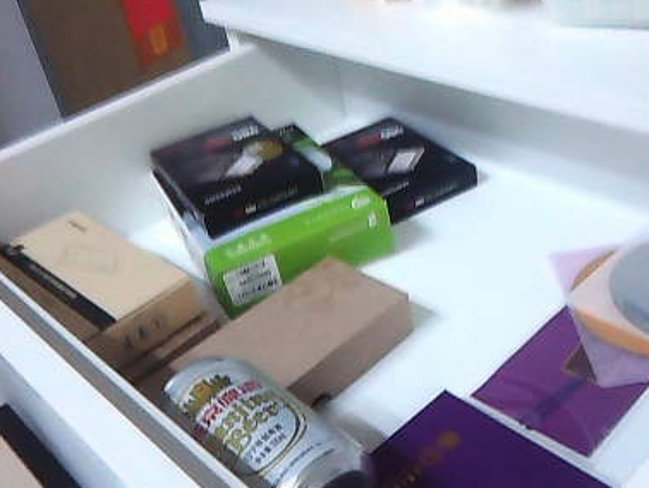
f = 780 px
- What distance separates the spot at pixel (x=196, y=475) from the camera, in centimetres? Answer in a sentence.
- Seen from the camera, the spot at pixel (x=196, y=475) lies at a depth of 29.4 cm.
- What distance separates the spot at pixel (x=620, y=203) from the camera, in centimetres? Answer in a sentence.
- Seen from the camera, the spot at pixel (x=620, y=203) lies at a depth of 60.1 cm.
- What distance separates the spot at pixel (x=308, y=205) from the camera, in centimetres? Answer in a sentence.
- Seen from the camera, the spot at pixel (x=308, y=205) lies at a depth of 59.6 cm.
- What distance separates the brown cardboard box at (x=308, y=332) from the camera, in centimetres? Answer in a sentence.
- Seen from the camera, the brown cardboard box at (x=308, y=332) lies at a depth of 50.1 cm.
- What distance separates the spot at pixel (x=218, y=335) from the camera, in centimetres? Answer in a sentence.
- Seen from the camera, the spot at pixel (x=218, y=335) lies at a depth of 51.0 cm.
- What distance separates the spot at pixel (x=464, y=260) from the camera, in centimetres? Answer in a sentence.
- Seen from the camera, the spot at pixel (x=464, y=260) lies at a depth of 58.8 cm.
